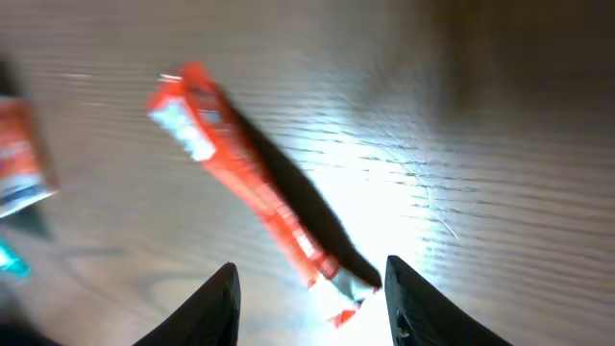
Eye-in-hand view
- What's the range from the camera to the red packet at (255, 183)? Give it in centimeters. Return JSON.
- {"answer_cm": 14.7}
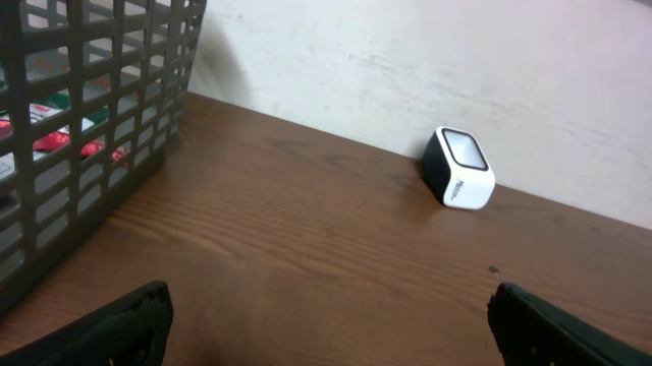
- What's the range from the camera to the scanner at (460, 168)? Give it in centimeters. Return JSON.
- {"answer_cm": 50.2}
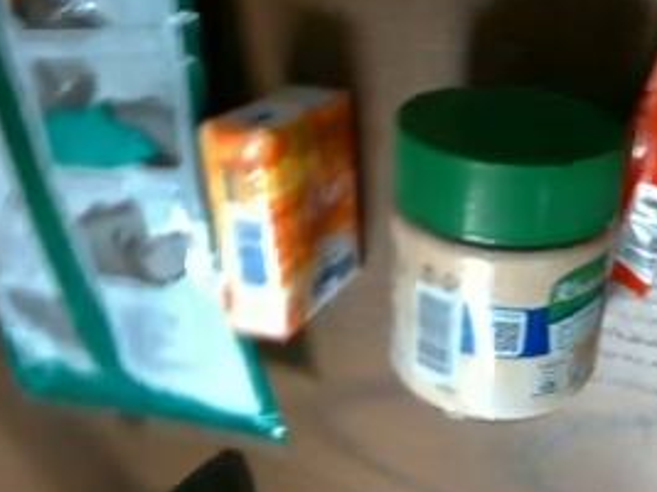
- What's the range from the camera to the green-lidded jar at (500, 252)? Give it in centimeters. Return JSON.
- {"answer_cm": 20.4}
